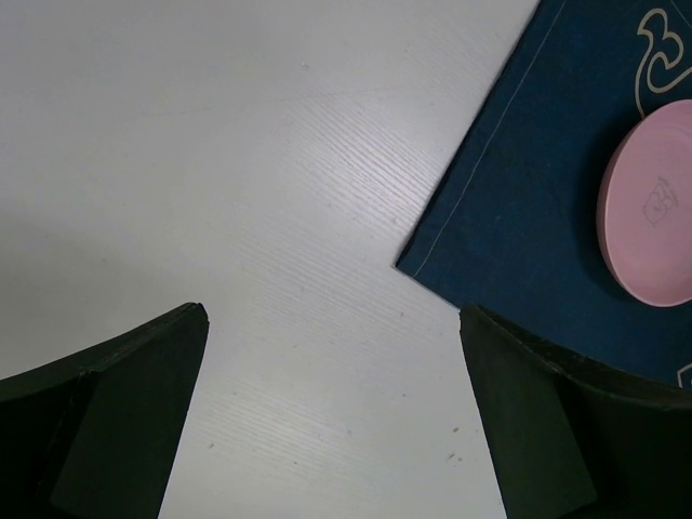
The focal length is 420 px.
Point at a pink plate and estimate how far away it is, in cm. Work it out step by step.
Pixel: (644, 197)
Endpoints: (644, 119), (644, 302)
Apparent size = 302 - 119 = 183 px
Real size ≈ 17.6 cm
Distance from the camera = focal length · real size / apparent size = 420 · 17.6 / 183 = 40.4 cm
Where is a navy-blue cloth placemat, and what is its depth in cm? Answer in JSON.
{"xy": [503, 240], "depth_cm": 37.9}
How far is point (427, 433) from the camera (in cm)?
39.0
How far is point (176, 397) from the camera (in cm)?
12.4
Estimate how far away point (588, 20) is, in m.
0.37
